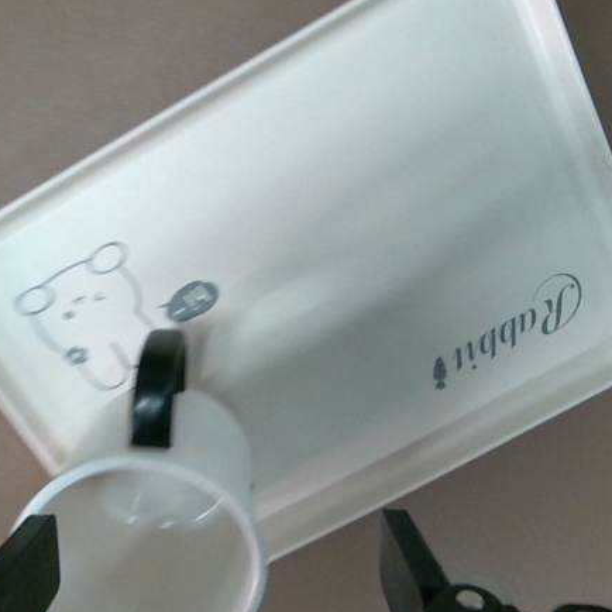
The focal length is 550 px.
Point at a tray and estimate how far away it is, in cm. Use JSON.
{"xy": [382, 227], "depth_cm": 25.9}
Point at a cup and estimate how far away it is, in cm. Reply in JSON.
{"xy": [162, 557], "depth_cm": 26.8}
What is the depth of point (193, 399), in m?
0.252
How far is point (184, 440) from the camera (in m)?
0.209
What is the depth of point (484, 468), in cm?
29.2
